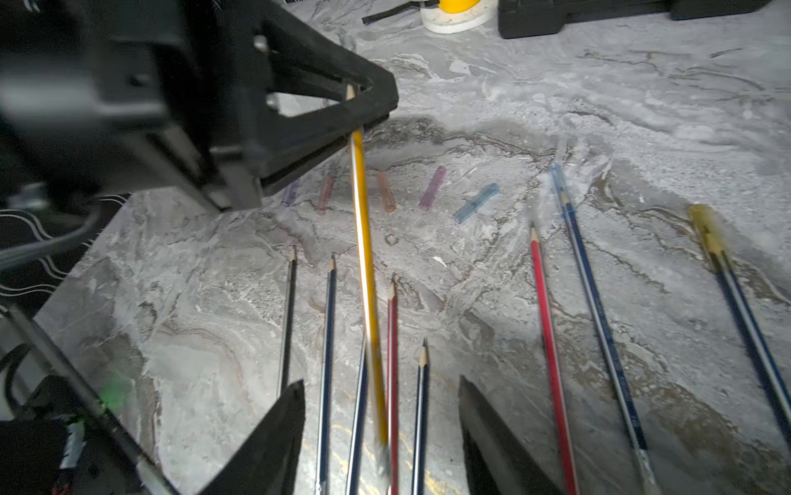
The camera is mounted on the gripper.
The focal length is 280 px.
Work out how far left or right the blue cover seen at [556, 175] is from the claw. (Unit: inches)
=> Should be 5.9 in to the right.
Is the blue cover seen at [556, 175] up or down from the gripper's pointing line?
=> It's up in the gripper's frame.
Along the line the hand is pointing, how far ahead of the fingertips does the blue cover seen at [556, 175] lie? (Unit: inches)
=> Looks like 7.1 in.
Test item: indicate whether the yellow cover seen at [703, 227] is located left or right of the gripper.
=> Looks like right.
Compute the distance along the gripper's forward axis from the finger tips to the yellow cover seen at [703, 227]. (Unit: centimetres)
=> About 11.7 cm, forward only.
